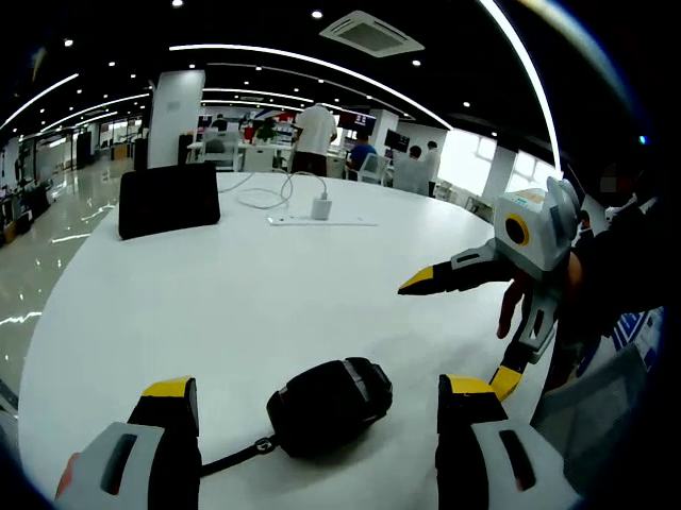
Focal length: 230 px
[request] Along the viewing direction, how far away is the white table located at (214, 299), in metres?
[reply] Estimated at 0.263m.
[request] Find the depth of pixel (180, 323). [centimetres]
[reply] Roughly 21.6cm.
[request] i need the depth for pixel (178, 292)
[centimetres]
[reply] Approximately 25.4cm.
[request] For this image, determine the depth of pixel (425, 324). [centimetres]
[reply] About 30.6cm.
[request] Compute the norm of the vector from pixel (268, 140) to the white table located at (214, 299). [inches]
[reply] approx 145.1in
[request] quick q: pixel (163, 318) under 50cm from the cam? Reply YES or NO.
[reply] YES
